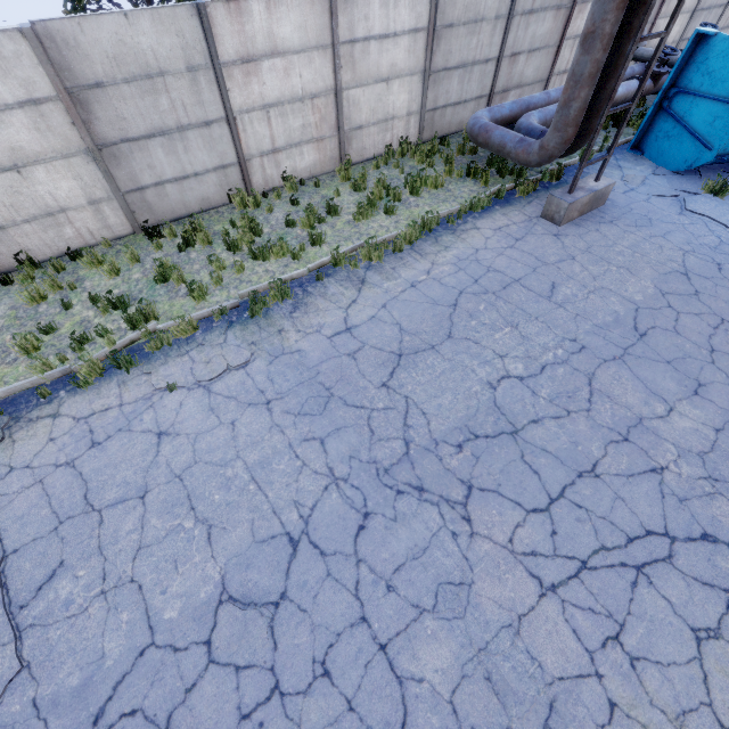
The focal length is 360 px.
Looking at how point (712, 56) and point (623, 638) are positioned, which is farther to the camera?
point (712, 56)

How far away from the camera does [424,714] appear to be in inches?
137

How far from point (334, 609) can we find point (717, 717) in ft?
12.3

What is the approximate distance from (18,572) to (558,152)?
38.6 ft

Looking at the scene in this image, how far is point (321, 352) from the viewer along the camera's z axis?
6336mm

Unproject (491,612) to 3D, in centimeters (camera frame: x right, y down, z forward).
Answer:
(138, 270, 397)

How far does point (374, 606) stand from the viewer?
4023mm

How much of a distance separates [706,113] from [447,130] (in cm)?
668

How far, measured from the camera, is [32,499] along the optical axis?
4824 mm

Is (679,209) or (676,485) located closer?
(676,485)

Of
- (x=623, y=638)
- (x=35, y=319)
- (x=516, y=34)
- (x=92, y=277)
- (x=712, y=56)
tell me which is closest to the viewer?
(x=623, y=638)

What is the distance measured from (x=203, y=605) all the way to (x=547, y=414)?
5154 millimetres

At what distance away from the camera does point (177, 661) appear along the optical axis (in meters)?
3.76

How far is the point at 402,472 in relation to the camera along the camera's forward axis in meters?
4.97

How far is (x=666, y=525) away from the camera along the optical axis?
4496mm

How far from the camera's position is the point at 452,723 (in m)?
3.44

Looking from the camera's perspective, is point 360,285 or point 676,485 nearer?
point 676,485

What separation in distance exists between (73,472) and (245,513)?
257 cm

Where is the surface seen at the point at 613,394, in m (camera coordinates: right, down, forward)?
(3.89, 0.47, 5.70)

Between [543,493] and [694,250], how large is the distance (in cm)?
723

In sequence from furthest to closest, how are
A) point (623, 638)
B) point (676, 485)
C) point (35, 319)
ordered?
point (35, 319) → point (676, 485) → point (623, 638)

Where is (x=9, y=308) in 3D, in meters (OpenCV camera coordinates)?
(-7.00, -1.11, 7.19)

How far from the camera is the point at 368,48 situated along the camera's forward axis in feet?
29.7
